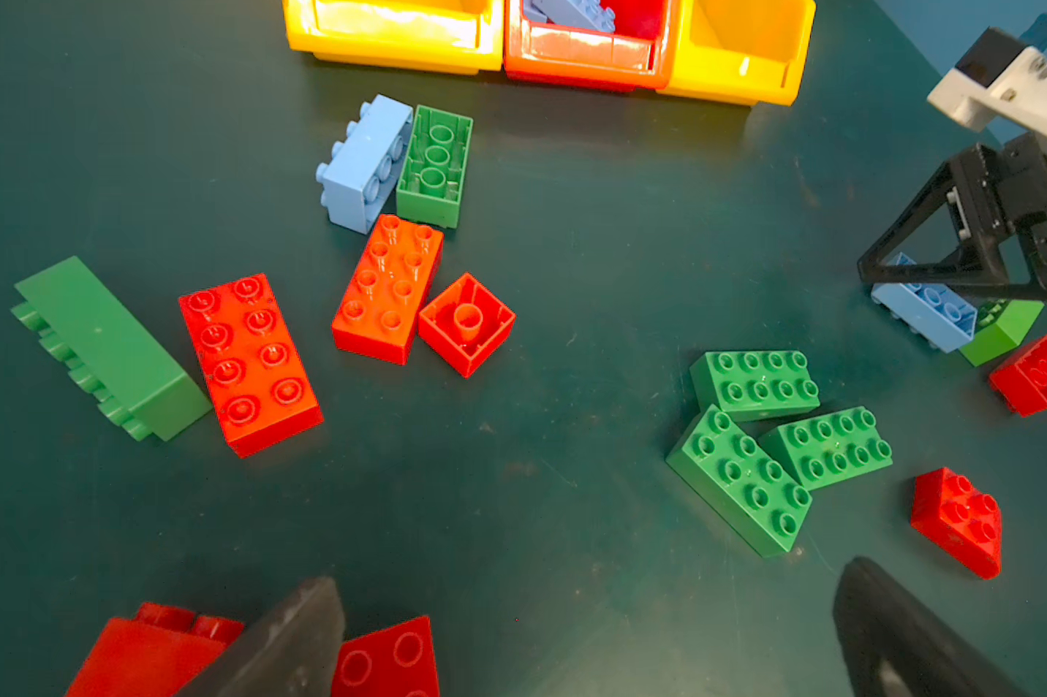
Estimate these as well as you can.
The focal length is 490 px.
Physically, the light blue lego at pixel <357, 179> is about 6.8 centimetres in length.
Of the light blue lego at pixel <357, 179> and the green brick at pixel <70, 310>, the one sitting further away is the light blue lego.
